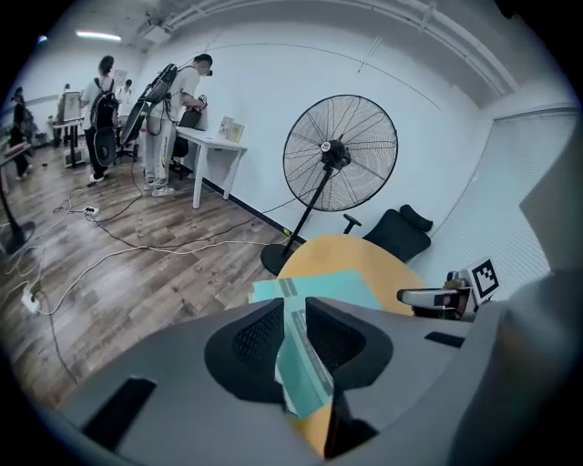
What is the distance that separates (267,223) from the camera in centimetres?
169.8

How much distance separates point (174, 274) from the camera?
72.6 centimetres

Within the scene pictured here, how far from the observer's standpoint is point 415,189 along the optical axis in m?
0.977

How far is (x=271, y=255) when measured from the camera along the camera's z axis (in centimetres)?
125.4

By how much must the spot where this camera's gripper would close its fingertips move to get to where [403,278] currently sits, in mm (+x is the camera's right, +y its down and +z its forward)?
(450, 138, 352)

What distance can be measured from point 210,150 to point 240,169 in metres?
0.553

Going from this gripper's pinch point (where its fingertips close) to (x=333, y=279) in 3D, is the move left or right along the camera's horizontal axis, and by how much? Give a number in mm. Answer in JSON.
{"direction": "right", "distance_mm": 70}

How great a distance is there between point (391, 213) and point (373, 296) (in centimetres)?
119.2

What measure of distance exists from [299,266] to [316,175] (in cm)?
75.7

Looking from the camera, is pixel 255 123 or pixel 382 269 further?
pixel 255 123

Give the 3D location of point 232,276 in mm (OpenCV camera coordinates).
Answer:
(-438, 323, 945)

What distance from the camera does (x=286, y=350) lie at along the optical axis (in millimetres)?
125

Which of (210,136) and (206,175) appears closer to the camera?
(210,136)

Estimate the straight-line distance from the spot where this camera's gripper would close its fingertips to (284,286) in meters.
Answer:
0.085

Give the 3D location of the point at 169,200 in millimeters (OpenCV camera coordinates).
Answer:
(-1346, -353, 1204)

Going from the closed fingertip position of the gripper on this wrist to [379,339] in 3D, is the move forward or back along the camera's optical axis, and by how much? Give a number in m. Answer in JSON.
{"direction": "back", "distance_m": 0.064}

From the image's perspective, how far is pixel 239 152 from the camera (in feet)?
4.608

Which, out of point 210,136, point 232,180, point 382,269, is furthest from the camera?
point 232,180

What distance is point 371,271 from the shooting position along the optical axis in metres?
0.388

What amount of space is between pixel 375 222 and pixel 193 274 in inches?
63.42

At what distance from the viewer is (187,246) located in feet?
3.070

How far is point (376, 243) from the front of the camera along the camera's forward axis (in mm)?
1117

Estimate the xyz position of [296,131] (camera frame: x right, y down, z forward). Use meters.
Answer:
(0.028, -0.643, 0.757)

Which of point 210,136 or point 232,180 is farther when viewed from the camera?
point 232,180

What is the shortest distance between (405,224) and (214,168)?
2.278 metres

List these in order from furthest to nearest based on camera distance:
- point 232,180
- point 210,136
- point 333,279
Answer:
1. point 232,180
2. point 210,136
3. point 333,279

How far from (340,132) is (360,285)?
0.842m
